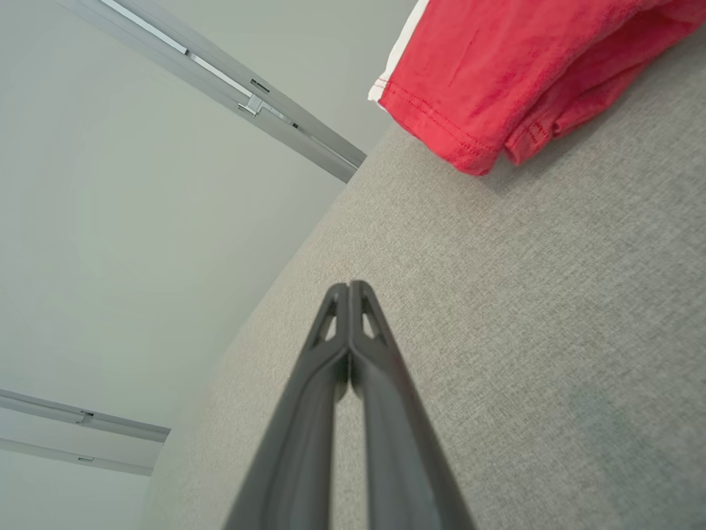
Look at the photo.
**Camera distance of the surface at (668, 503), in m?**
0.109

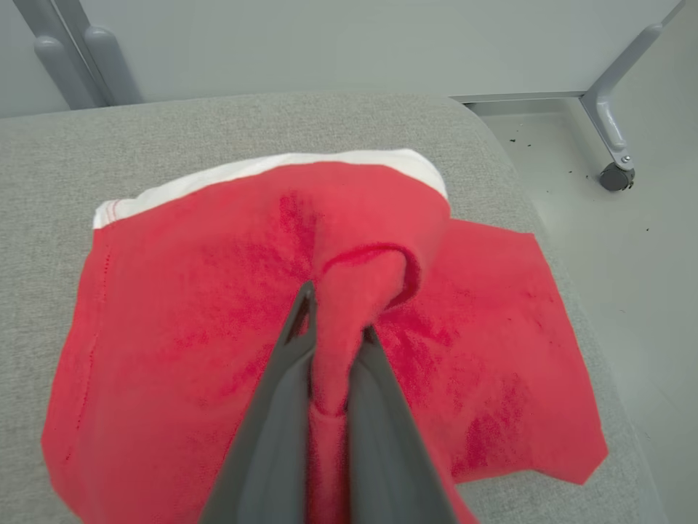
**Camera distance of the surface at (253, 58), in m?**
0.543

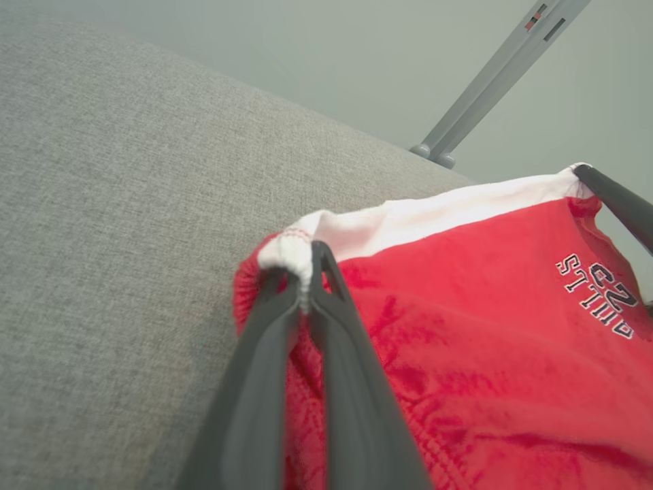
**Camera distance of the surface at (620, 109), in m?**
0.592

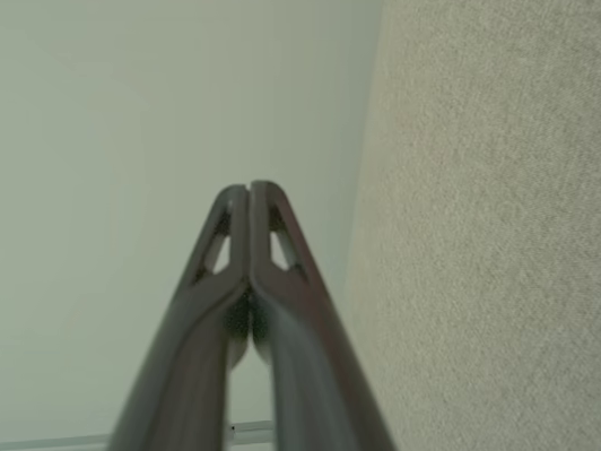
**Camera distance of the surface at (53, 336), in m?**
1.004

